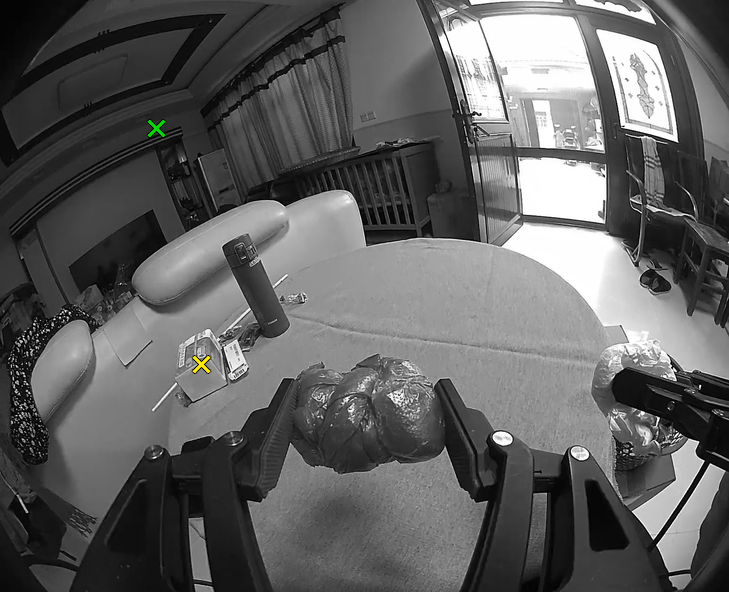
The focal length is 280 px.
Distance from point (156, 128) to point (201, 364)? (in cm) 489.0 centimetres
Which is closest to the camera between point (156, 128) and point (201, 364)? point (201, 364)
